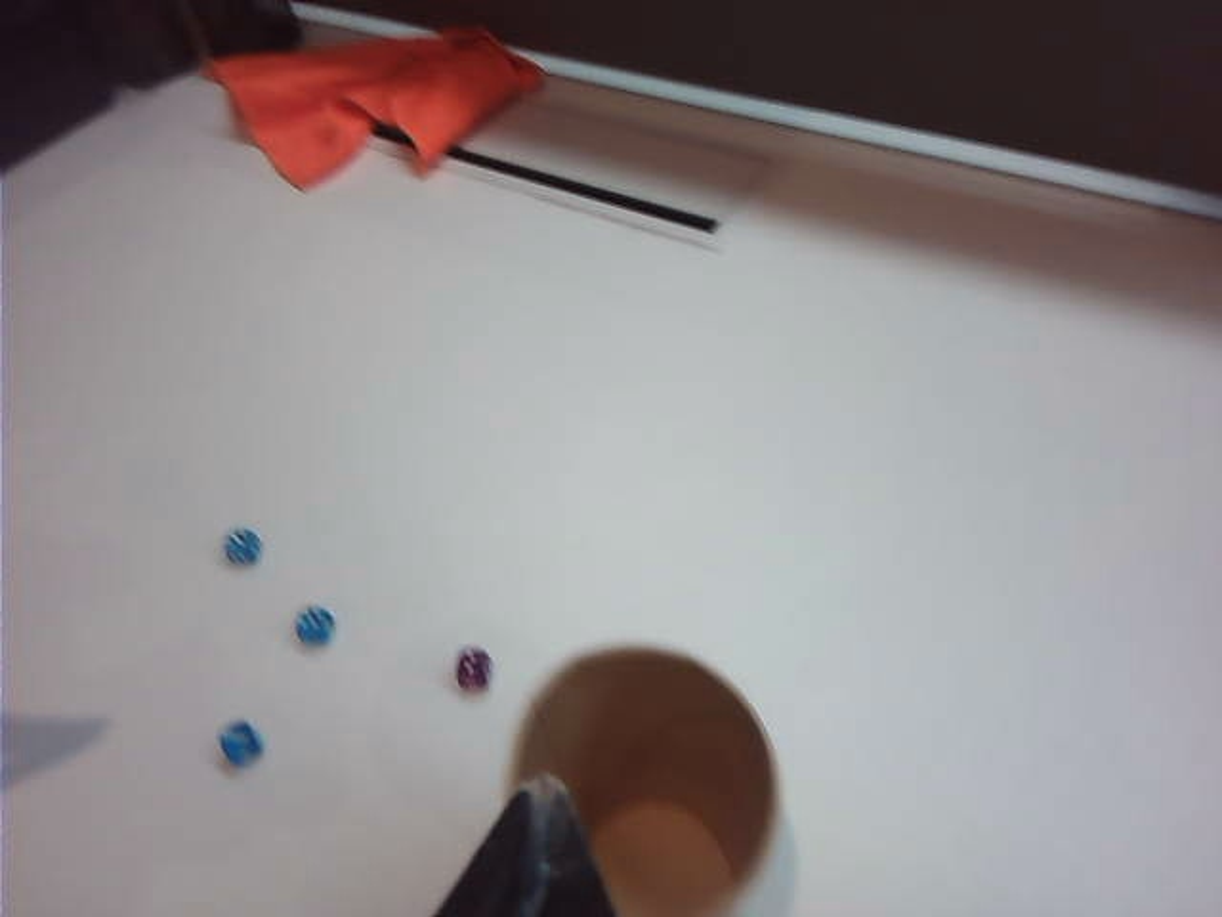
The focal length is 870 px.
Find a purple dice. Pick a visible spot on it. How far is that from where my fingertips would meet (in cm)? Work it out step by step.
Where the fingertips would meet: at (540, 794), depth ≈ 9.6 cm
Purple dice: at (474, 669), depth ≈ 34.9 cm
Ahead = object depth − fingertip depth = 34.9 − 9.6 = 25.3 cm
Right of the fingertips ≈ -5.0 cm
Down from the fingertips ≈ 4.9 cm
Straight-line distance = √(ahead² + right² + down²) = √(25.3² + (-5.0)² + 4.9²) = 26.3 cm
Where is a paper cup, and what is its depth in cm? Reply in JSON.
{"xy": [669, 767], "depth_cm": 29.2}
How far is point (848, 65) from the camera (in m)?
0.57
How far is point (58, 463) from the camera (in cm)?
45.4
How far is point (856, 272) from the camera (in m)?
0.51
